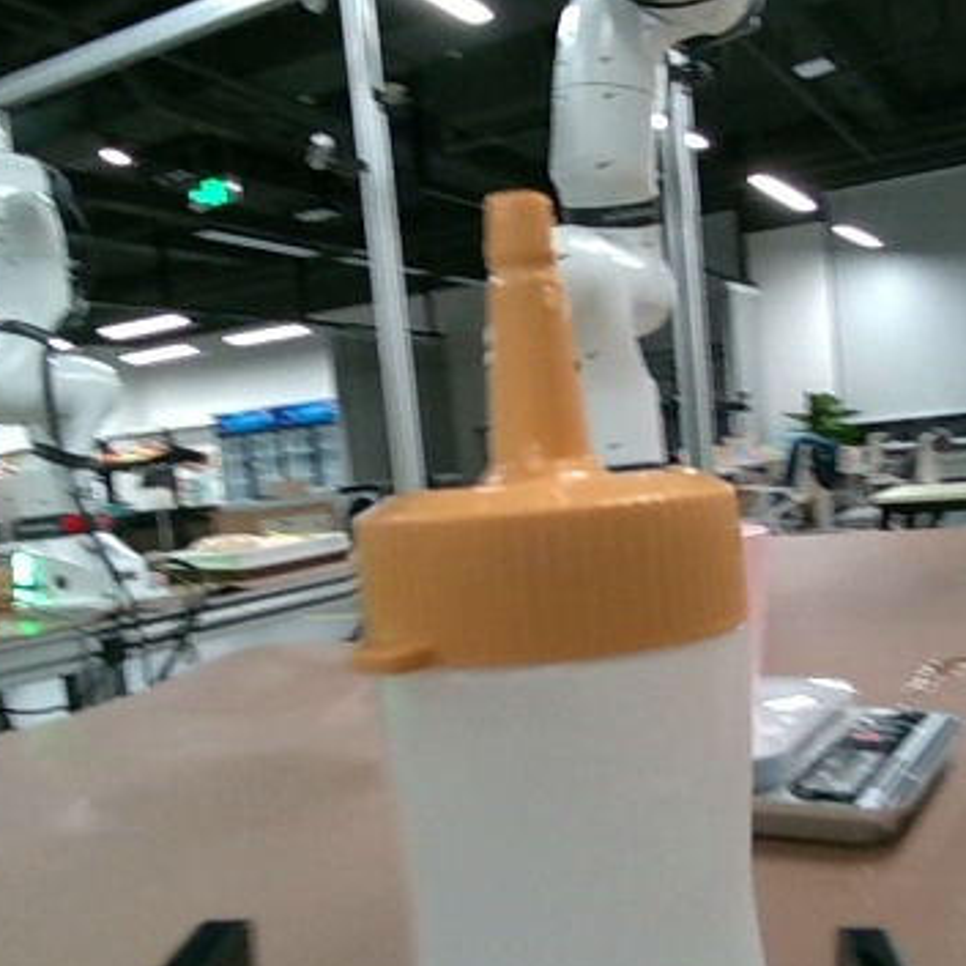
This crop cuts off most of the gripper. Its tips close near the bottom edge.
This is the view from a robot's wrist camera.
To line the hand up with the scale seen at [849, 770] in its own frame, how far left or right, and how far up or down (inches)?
Move the gripper 4.3 inches to the right and 2.3 inches down.
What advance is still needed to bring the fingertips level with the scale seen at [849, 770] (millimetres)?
278 millimetres.
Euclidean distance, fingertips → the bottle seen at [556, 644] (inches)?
It's 2.7 inches.
